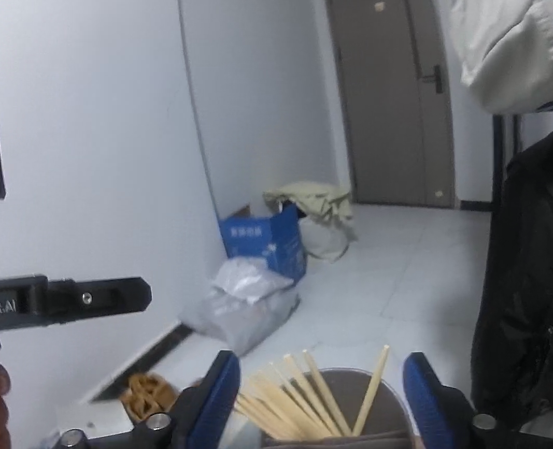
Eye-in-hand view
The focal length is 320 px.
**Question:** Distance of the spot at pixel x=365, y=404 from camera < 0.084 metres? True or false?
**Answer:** False.

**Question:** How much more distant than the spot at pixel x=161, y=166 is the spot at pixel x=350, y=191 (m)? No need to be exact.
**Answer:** 1.4 metres.

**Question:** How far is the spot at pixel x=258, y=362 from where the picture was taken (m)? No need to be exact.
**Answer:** 1.1 metres.

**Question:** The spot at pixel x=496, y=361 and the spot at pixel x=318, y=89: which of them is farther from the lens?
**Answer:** The spot at pixel x=318, y=89.

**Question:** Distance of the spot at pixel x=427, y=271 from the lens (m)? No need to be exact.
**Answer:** 1.4 metres.

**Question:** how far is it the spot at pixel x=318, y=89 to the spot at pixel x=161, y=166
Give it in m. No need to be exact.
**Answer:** 1.5 metres.

